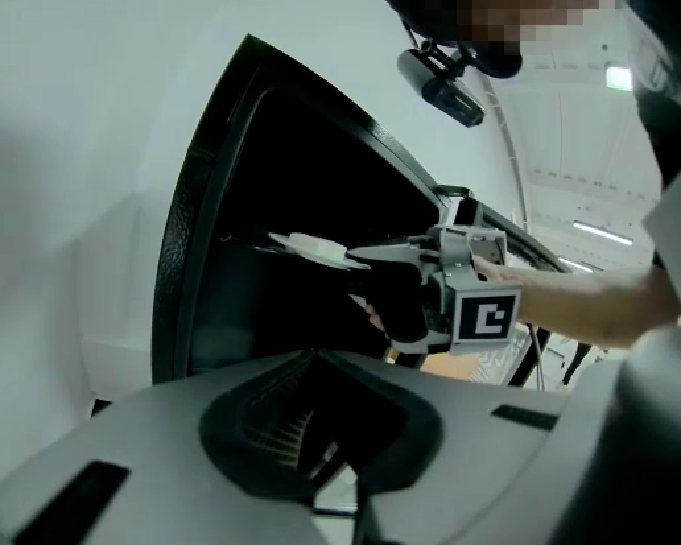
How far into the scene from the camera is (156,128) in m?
0.315

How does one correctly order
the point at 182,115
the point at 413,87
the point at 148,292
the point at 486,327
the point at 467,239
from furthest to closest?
the point at 413,87, the point at 148,292, the point at 182,115, the point at 467,239, the point at 486,327

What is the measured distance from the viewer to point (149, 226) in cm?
40.0

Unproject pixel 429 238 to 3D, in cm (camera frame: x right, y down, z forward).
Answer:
(10.6, -3.9, 22.7)

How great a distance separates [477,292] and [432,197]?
0.192 meters

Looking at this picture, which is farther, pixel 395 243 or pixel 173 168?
pixel 173 168

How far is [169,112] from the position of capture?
319mm

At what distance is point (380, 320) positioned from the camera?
209 mm

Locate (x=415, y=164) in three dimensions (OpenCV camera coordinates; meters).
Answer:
(0.101, -0.140, 0.236)

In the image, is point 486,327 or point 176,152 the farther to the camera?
point 176,152

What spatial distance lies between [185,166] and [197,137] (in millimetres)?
22

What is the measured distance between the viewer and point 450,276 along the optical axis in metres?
0.168

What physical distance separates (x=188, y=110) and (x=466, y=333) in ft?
2.429

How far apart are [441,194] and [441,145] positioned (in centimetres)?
114.6

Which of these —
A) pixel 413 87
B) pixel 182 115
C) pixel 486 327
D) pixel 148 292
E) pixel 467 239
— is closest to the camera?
pixel 486 327

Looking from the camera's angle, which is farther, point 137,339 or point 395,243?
point 137,339

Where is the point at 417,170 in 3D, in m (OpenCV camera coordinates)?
(0.107, -0.135, 0.243)

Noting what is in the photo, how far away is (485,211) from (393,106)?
85.6 centimetres

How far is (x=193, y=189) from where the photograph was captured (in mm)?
107

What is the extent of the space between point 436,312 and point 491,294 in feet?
0.187

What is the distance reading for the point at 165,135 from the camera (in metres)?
0.338

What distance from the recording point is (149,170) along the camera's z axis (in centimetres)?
34.9

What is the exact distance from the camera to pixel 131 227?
364 mm
